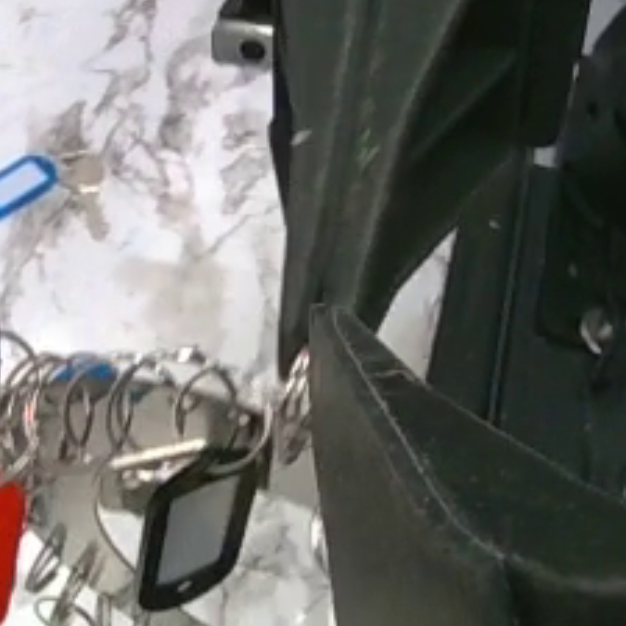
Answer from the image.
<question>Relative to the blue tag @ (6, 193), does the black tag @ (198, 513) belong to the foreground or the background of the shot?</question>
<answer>the foreground</answer>
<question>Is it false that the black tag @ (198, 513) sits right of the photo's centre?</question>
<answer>yes</answer>
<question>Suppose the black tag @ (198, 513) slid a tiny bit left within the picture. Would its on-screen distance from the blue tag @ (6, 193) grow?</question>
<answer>no</answer>
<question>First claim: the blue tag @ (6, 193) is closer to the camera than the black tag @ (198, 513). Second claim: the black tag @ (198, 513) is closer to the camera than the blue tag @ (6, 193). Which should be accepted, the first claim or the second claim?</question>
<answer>the second claim</answer>
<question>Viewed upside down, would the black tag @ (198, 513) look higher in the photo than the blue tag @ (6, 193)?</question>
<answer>yes</answer>
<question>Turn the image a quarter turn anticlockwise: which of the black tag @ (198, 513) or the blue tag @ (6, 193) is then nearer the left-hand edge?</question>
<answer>the blue tag</answer>
